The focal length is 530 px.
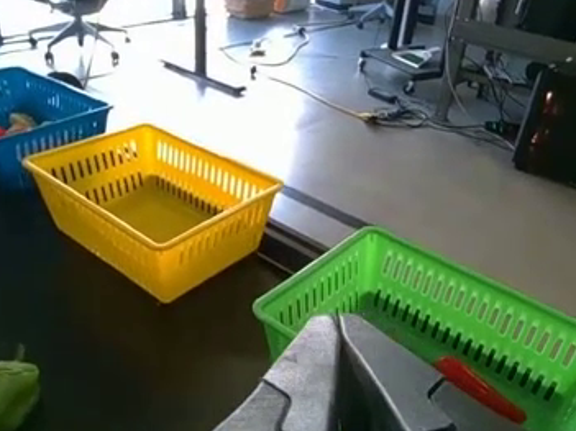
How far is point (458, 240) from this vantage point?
2032 millimetres

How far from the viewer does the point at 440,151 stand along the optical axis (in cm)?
274.7

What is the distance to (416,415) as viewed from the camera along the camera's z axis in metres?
0.063

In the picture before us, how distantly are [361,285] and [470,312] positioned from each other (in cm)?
6.8

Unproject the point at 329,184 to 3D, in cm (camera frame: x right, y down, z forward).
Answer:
(18.0, -13.3, 234.2)

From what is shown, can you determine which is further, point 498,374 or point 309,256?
point 309,256

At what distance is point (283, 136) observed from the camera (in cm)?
274.5

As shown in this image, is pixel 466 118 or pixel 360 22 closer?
pixel 466 118

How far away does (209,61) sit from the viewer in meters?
3.662

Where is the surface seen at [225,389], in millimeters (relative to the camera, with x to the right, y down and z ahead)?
(-34, 95, 287)

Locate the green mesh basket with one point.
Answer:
(447, 335)

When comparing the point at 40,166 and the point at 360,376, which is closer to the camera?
the point at 360,376

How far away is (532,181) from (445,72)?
91.3 centimetres

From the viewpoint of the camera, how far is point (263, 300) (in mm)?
262

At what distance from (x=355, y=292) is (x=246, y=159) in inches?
85.56

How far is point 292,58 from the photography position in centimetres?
393.9

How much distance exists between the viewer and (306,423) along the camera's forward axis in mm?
61

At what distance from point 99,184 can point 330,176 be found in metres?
2.021
